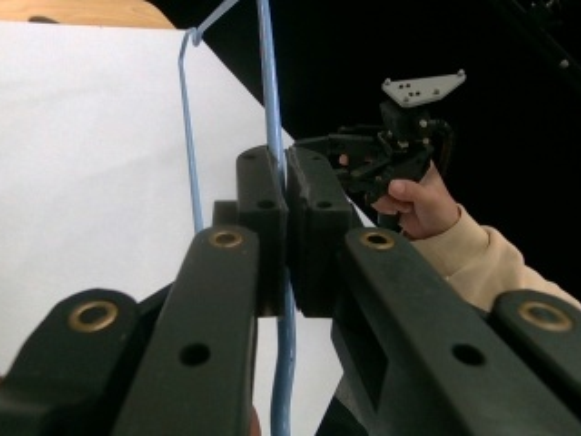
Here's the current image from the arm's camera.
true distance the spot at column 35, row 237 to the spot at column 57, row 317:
10.2 in.
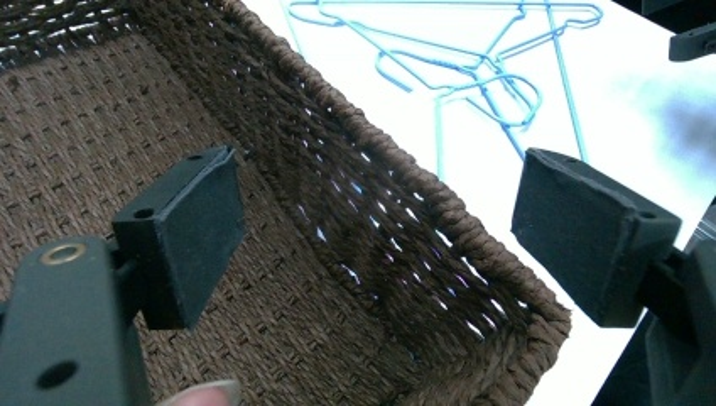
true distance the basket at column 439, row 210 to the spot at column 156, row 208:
3.3 in.
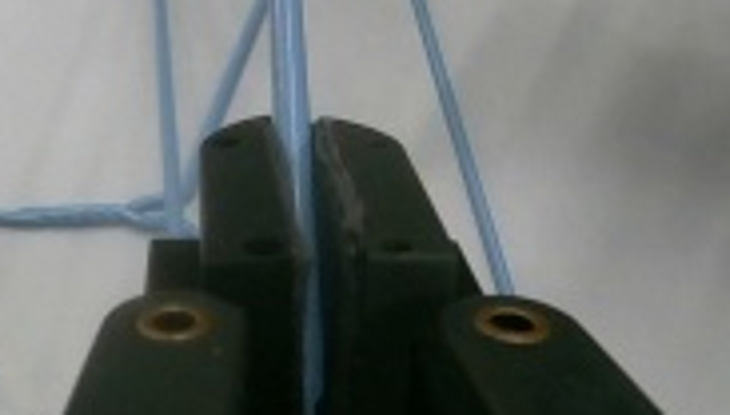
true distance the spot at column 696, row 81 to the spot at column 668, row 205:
2.5 in.
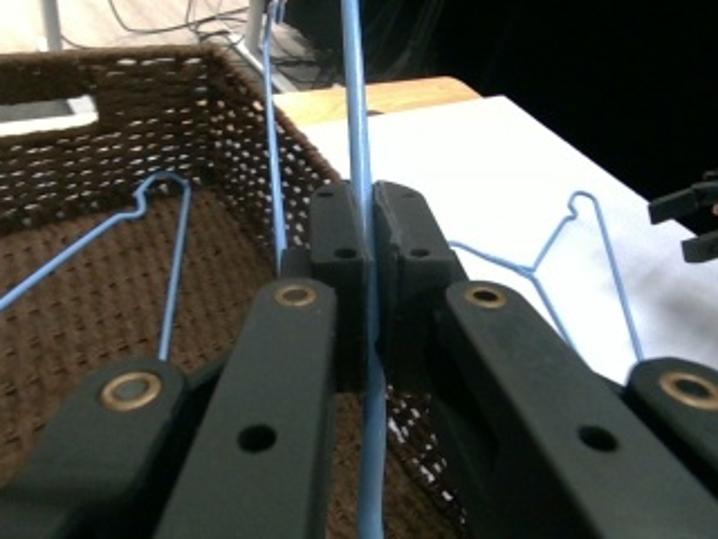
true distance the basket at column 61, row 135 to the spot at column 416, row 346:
12.7 in.
